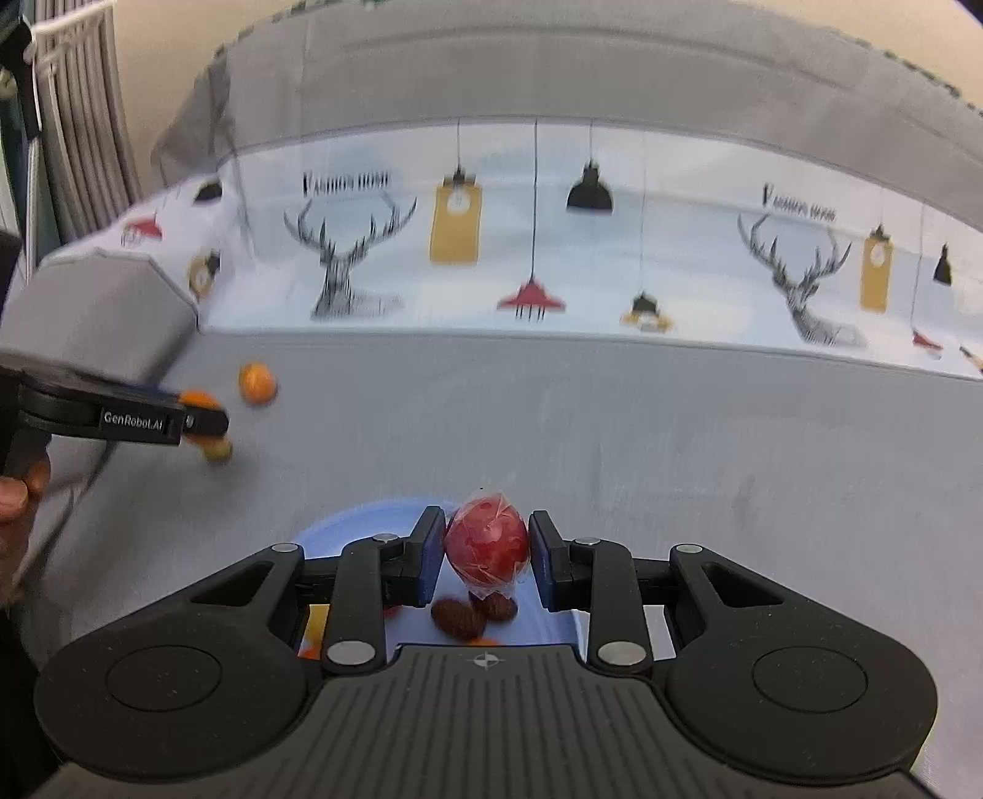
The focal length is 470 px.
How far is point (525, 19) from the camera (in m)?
0.424
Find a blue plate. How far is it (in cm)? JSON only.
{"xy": [325, 539], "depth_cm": 28.3}
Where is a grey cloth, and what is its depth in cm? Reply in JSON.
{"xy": [701, 67], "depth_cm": 41.4}
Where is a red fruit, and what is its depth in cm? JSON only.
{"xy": [486, 544], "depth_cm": 13.1}
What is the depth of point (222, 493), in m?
0.339
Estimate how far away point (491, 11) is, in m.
0.424
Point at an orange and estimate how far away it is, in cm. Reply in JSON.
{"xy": [257, 384], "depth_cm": 40.7}
